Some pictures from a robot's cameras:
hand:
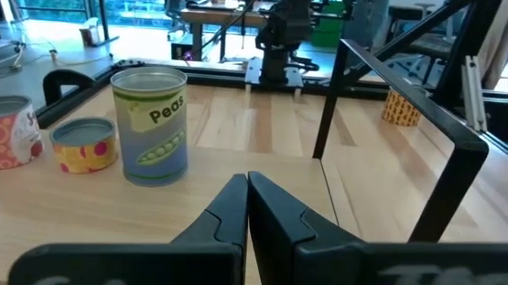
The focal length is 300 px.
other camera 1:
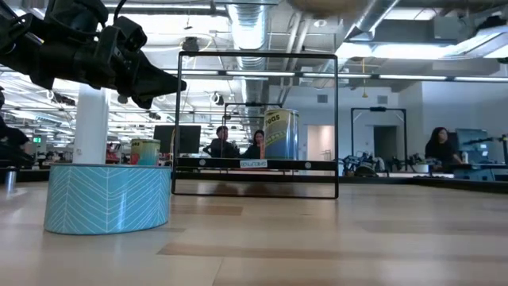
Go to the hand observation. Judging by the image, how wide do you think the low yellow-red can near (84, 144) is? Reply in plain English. About 5.7 cm.
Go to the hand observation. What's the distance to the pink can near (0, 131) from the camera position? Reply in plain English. The camera is 28.1 cm from the pink can near (0, 131).
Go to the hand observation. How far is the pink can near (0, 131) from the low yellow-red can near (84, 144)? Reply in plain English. I get 7.9 cm.
